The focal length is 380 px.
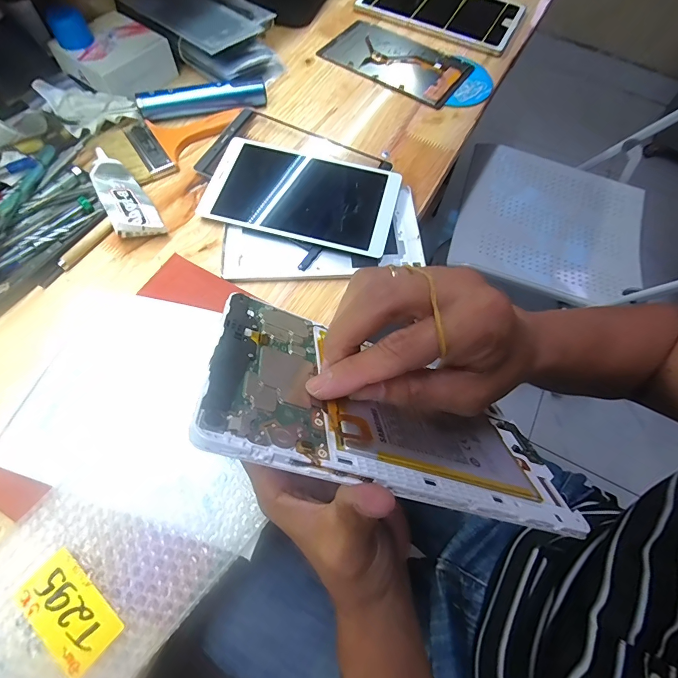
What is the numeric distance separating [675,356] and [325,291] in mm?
297

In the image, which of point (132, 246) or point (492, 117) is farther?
point (492, 117)

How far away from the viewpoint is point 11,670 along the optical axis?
0.794 ft

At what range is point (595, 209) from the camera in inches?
32.30

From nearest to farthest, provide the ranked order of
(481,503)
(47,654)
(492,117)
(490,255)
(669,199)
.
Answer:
(481,503) → (47,654) → (490,255) → (669,199) → (492,117)

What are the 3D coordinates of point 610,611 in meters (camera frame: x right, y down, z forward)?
(0.175, 0.176, 0.246)

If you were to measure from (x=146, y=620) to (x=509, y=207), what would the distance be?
866 mm

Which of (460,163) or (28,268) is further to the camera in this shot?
(460,163)

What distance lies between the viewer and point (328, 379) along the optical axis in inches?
6.98

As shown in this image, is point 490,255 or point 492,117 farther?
point 492,117

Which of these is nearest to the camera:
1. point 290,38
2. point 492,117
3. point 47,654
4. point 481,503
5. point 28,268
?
point 481,503

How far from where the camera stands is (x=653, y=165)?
140.2 centimetres

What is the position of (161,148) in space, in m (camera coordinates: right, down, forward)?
(-0.205, -0.220, 0.439)

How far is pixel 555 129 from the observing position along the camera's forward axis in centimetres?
152.4

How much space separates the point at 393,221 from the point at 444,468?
311 millimetres

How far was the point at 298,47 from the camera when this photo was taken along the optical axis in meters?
0.549

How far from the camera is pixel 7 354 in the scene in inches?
13.49

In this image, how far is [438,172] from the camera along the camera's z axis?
45.5 cm

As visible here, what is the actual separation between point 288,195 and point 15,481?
0.351m

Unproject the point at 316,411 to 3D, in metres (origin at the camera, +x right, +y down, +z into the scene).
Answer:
(-0.010, 0.033, 0.173)

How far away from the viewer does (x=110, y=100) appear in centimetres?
44.2

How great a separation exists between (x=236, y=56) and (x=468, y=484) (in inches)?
21.59

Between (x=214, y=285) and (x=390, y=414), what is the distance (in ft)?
0.804
